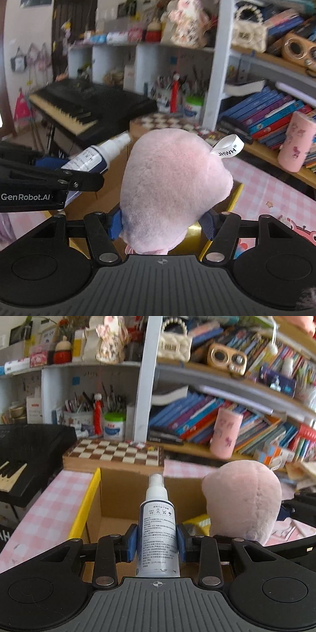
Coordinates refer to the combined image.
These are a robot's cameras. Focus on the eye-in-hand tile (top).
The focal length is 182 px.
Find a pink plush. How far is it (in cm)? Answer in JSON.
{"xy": [171, 190], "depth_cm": 9.9}
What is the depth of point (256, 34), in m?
0.348
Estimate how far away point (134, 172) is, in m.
0.106
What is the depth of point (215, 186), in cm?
10.2
